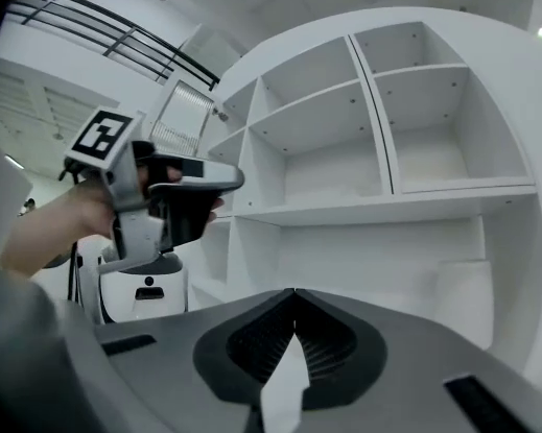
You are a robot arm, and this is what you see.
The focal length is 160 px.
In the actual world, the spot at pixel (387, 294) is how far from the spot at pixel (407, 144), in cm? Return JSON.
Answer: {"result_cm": 48.8}
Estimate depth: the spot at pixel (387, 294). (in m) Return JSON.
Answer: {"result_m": 0.356}
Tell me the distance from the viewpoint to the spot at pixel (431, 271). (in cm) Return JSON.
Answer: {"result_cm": 28.9}
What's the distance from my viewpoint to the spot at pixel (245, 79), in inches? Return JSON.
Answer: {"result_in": 47.1}
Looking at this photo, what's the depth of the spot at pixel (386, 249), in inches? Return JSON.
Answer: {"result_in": 15.1}
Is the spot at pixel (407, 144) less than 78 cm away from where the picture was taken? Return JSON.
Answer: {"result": true}
